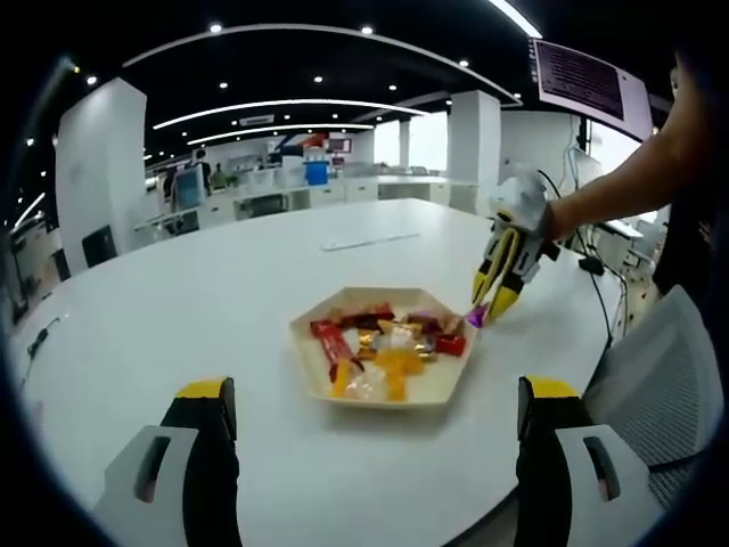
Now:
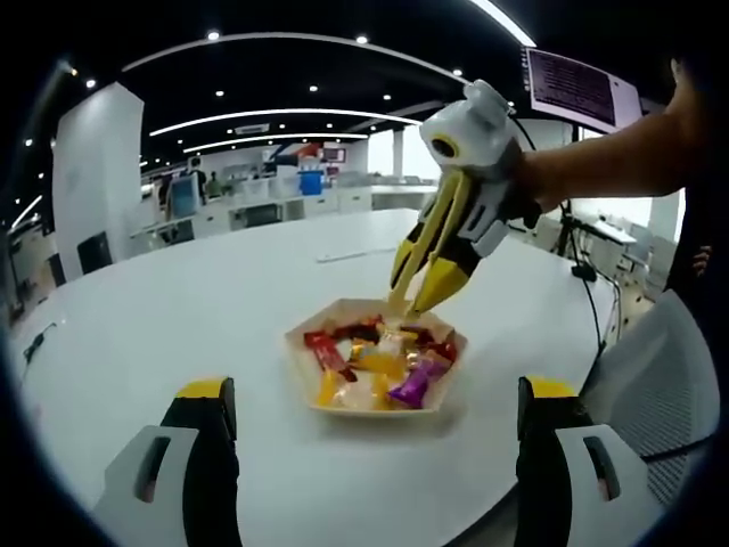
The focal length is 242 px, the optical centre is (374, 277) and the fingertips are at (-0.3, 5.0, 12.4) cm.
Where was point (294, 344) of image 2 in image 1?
[300, 333]
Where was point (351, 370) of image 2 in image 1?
[359, 361]
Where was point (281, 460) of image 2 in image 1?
[285, 453]
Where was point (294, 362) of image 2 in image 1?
[300, 352]
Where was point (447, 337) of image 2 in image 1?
[456, 328]
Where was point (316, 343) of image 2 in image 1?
[322, 332]
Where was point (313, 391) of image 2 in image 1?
[319, 382]
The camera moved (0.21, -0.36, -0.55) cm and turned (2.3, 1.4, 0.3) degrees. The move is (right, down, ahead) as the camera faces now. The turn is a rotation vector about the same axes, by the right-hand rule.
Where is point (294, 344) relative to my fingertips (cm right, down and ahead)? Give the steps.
Match in image 1: (300, 333)
Lens distortion: small
With the camera's turn undone = (300, 333) rotated by (-2.3, -1.4, -0.3) degrees = (293, 344)
Parallax in x = 293 - 294 = -1 px, too small to triangulate
Depth by eye: about 28.5 cm
Right of the camera: about -10.1 cm
Down from the camera: about 8.5 cm
Offset = (right, down, depth) - fingertips = (-10.1, 8.5, 28.5) - (-0.3, 5.0, 12.4) = (-9.8, 3.5, 16.1) cm
Is that point where the fingertips would close? no
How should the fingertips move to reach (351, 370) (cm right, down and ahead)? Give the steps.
Match in image 1: (359, 361)
Lens distortion: small
With the camera's turn undone = (359, 361) rotated by (-2.3, -1.4, -0.3) degrees = (353, 372)
Parallax in x = 353 - 351 = 2 px, too small to triangulate
Depth by eye: about 25.3 cm
Right of the camera: about -2.5 cm
Down from the camera: about 10.4 cm
Offset = (right, down, depth) - fingertips = (-2.5, 10.4, 25.3) - (-0.3, 5.0, 12.4) = (-2.2, 5.4, 12.9) cm
Is that point where the fingertips would close? no
